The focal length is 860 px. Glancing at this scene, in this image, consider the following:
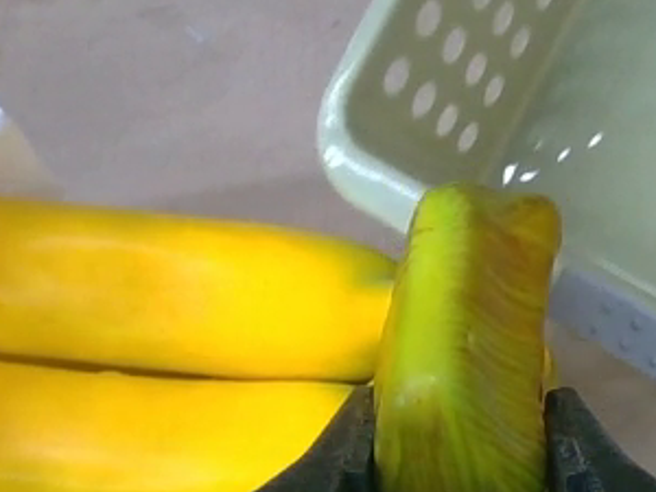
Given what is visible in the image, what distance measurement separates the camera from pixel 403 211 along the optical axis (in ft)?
0.585

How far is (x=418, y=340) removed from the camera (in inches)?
4.69

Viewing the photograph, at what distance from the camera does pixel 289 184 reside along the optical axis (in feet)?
0.944

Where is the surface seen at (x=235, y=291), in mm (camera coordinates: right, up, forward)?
(-18, -9, 173)

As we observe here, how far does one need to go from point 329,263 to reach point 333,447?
2.59 inches

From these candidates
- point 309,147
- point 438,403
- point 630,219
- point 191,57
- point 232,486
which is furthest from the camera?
point 191,57

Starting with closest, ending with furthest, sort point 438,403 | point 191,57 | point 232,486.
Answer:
point 438,403 < point 232,486 < point 191,57

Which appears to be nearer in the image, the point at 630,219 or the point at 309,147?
the point at 630,219

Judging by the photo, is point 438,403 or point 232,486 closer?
point 438,403

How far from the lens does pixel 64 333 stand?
180 mm

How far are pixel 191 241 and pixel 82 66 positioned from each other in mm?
177

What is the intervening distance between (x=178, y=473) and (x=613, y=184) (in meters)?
0.143

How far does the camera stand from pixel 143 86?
1.048 ft

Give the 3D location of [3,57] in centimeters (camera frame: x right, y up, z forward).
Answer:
(-11.9, 6.9, 35.0)

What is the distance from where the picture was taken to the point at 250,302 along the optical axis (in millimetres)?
172

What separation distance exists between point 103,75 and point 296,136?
0.083 meters

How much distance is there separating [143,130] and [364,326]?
0.173 metres

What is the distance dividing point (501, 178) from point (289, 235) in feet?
0.301

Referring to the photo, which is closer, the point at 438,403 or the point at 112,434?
the point at 438,403

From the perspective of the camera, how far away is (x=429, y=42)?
195 millimetres

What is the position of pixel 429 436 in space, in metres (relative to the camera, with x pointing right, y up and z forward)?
(0.014, -0.026, 0.113)

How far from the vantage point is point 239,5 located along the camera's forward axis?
0.307 metres

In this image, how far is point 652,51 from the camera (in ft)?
0.777
